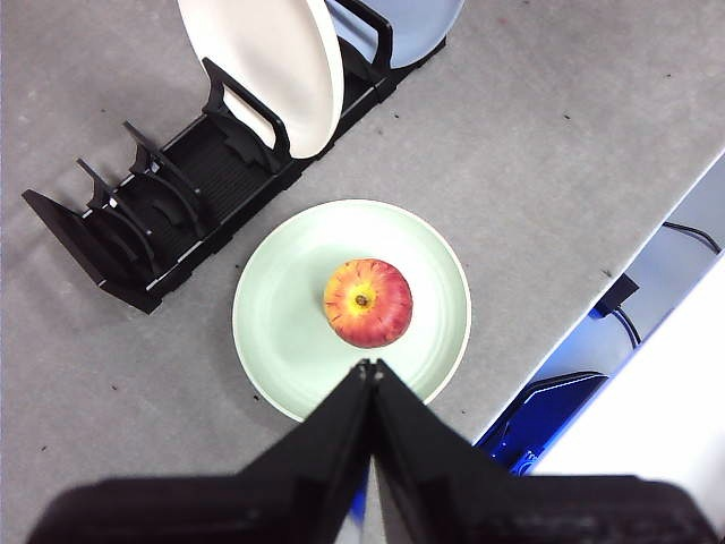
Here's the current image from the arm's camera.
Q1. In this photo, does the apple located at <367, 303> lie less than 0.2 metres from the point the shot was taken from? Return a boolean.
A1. False

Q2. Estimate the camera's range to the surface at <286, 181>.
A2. Depth: 0.489 metres.

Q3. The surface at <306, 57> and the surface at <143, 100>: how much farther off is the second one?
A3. Roughly 0.136 metres.

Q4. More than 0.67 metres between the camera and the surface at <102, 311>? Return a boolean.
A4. False

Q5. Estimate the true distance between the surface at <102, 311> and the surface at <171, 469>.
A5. About 0.159 metres.

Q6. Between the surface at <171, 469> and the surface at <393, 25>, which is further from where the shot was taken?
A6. The surface at <393, 25>, I'd say.

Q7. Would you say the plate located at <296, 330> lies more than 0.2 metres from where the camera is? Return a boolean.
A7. True

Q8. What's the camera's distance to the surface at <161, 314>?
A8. 0.468 metres from the camera.

